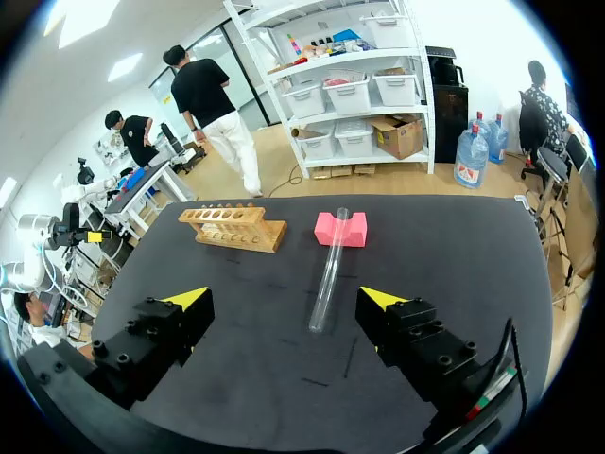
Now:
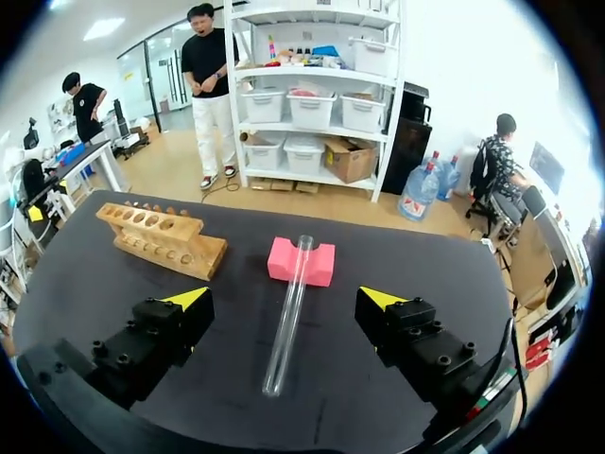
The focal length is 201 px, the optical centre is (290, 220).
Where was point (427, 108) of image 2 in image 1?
[458, 68]
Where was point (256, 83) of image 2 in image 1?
[293, 81]
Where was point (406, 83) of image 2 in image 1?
[428, 48]
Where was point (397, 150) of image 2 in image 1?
[442, 118]
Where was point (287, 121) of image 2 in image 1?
[331, 110]
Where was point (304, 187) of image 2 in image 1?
[362, 169]
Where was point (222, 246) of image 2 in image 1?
[283, 226]
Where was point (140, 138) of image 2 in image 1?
[196, 152]
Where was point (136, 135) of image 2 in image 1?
[191, 150]
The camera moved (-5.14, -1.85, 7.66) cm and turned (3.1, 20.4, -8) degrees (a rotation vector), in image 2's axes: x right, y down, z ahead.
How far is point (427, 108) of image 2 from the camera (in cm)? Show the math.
In image 1: (458, 68)
Lens distortion: too large to triangulate
Estimated depth ≈ 117.8 cm
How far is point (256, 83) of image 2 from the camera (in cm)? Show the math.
In image 1: (293, 81)
Lens distortion: too large to triangulate
Estimated depth ≈ 147.9 cm
